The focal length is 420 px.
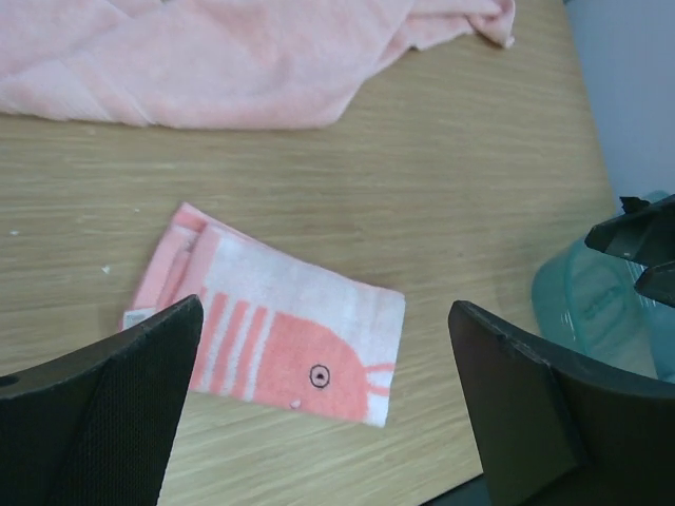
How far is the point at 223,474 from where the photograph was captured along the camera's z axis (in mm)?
327

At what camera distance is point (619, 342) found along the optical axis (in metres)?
0.574

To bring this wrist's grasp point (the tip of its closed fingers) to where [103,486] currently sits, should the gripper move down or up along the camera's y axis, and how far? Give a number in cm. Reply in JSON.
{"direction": "down", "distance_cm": 3.0}

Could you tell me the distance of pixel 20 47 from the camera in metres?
0.302

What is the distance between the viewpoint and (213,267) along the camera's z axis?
34.5cm

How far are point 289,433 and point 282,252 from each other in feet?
0.525

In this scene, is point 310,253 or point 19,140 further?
point 310,253

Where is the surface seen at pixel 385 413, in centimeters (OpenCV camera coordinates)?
(4.3, 14.7, 38.2)

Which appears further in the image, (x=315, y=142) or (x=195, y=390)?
(x=315, y=142)

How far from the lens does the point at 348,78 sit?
1.461 feet

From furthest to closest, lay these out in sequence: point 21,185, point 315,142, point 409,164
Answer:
point 409,164, point 315,142, point 21,185

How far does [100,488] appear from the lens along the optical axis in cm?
8.4

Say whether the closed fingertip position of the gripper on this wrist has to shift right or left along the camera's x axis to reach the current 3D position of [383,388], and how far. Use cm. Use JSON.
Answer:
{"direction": "right", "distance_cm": 4.5}

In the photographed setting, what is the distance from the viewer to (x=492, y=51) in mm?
609

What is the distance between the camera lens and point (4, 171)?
293 millimetres

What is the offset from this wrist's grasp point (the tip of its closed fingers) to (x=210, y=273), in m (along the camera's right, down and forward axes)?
(-0.103, -0.003, 0.193)

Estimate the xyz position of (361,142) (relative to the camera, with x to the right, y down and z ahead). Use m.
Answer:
(0.025, -0.123, 0.453)

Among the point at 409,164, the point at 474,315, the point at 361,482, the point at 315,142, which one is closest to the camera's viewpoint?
the point at 474,315

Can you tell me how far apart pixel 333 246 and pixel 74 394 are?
0.342 meters

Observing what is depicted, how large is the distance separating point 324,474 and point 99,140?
34.0cm

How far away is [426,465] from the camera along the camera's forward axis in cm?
42.0

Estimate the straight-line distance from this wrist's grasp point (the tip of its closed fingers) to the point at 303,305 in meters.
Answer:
0.223

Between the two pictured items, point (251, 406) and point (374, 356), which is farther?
point (374, 356)

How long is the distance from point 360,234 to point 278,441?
210 millimetres

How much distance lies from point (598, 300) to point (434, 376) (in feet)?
0.910

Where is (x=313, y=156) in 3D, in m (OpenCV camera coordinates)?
(-0.025, -0.100, 0.419)

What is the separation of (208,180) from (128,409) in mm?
294
